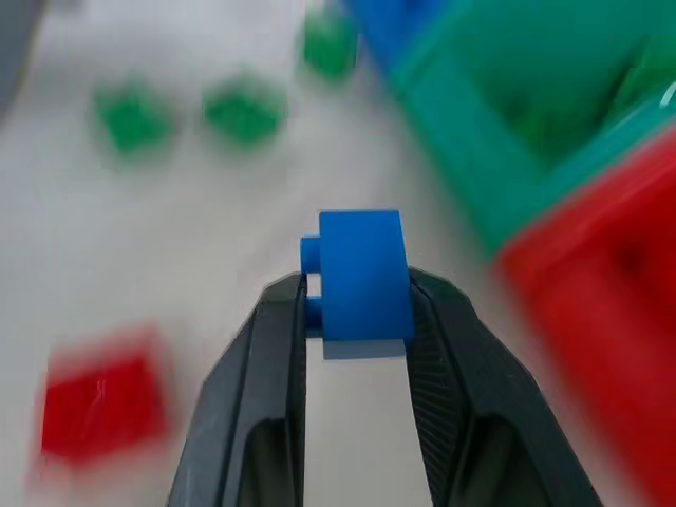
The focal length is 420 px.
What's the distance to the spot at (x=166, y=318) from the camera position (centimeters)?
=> It's 16.5 centimeters away.
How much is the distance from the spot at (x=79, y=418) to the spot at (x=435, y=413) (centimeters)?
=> Looks like 10.6 centimeters.
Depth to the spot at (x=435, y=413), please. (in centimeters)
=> Looks like 7.0 centimeters.
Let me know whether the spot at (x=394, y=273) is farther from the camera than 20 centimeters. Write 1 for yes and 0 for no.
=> 0
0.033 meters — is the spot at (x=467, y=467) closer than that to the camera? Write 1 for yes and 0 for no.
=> 0
